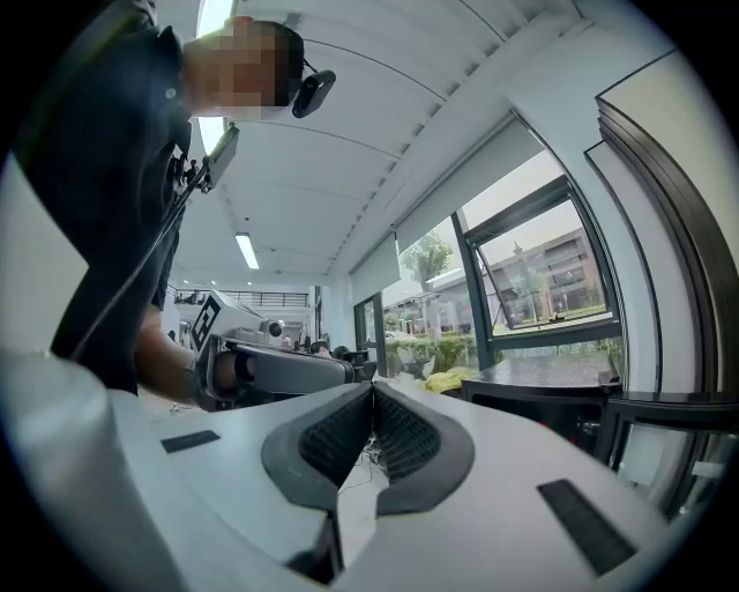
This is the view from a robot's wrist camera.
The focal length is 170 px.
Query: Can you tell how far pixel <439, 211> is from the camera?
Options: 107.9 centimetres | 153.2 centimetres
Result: 153.2 centimetres
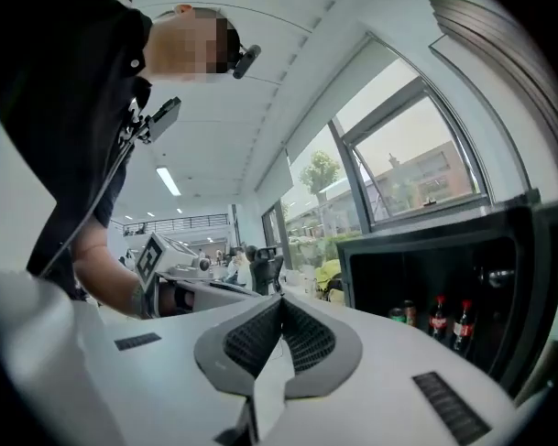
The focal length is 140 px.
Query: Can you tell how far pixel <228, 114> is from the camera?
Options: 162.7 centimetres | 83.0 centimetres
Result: 162.7 centimetres
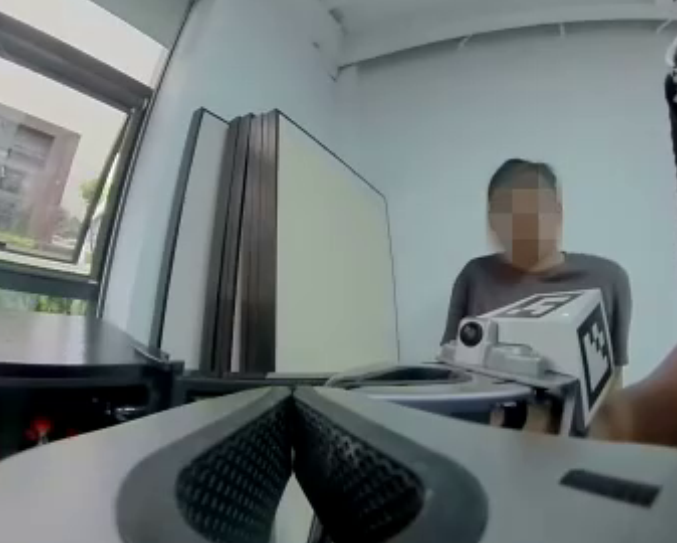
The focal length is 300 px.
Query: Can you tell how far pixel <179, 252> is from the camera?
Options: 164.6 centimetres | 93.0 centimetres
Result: 93.0 centimetres
